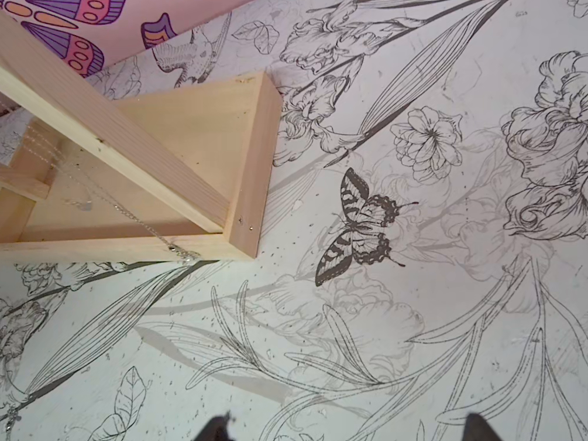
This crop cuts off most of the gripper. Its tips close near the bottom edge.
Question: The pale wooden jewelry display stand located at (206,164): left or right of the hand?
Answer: left

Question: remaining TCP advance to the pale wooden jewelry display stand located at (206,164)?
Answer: 11.4 inches

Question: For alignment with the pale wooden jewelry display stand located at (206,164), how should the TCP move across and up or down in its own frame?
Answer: 5.2 inches to the left, 1.5 inches down

